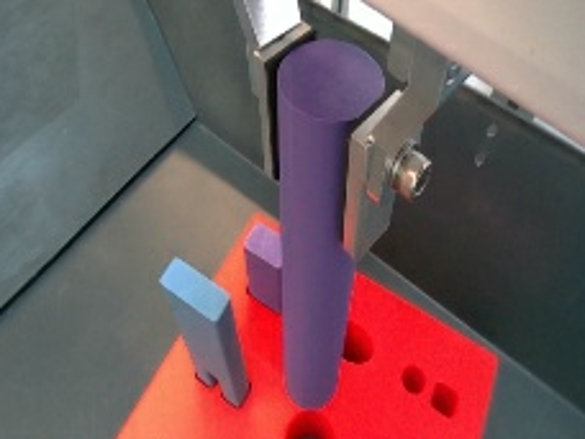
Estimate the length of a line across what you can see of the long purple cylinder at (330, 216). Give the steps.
True size ≈ 15.7 cm
Opposite edges: (330, 42), (330, 399)
Size in pixels = 399 − 42 = 357 px
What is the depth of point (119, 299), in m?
0.392
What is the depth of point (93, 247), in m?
0.417
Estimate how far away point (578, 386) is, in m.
0.345
